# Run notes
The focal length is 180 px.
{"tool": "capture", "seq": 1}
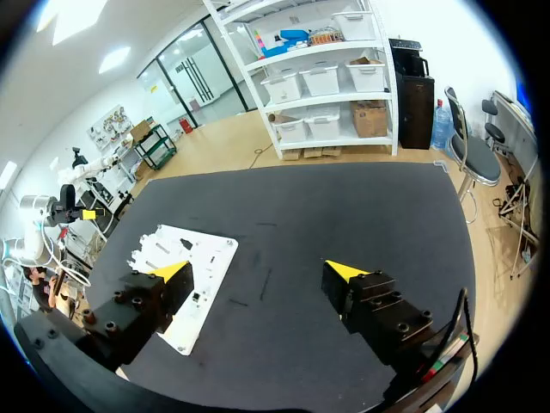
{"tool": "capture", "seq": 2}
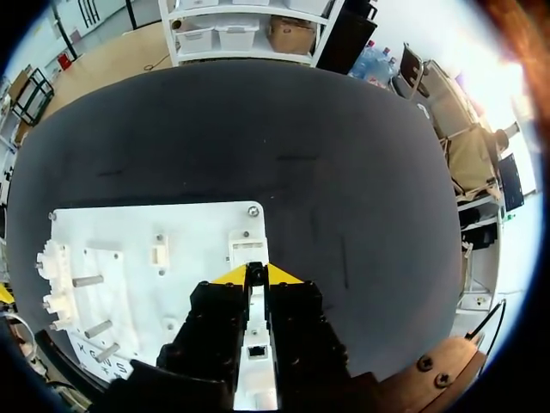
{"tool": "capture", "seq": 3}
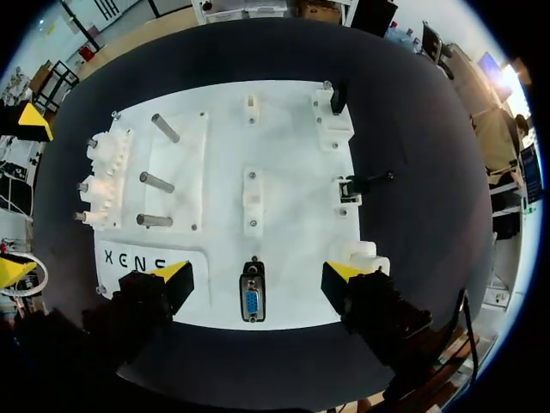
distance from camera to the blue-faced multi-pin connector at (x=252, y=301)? roughly 98mm
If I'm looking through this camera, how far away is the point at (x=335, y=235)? roughly 145mm
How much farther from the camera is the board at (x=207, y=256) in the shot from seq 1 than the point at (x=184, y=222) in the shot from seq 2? 205mm
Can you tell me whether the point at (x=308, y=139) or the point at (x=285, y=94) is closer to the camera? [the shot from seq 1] the point at (x=285, y=94)
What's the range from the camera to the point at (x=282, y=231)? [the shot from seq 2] roughly 163mm
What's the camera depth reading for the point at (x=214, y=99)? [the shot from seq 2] roughly 190mm
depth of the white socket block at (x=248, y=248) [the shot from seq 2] roughly 132mm
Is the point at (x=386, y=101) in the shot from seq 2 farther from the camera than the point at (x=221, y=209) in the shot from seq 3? yes
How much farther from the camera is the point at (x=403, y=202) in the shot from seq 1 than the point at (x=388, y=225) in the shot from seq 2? 87mm
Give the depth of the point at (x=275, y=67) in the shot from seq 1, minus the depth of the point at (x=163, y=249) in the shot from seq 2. 1295mm
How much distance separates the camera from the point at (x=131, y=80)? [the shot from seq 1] roughly 2680mm
